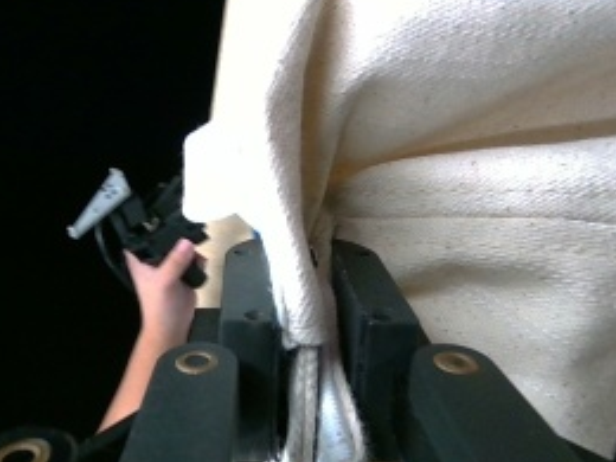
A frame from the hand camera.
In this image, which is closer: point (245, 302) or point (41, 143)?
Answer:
Point (245, 302)
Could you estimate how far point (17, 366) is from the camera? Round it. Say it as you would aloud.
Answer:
One hundred fifteen centimetres
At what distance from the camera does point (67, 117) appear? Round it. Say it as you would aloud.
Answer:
One hundred fifteen centimetres
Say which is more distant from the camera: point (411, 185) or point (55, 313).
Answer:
Point (55, 313)
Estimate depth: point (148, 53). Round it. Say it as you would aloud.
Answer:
One hundred twenty-six centimetres
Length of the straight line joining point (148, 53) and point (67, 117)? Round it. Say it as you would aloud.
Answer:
Twenty-six centimetres
